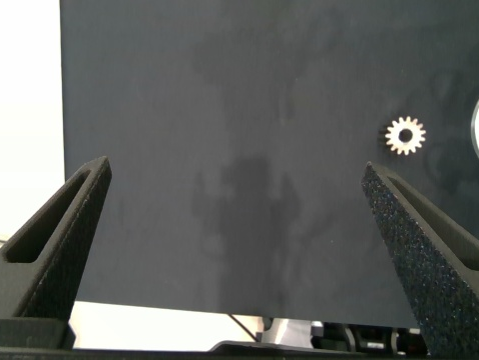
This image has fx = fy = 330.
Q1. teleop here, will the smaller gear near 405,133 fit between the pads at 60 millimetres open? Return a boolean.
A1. true

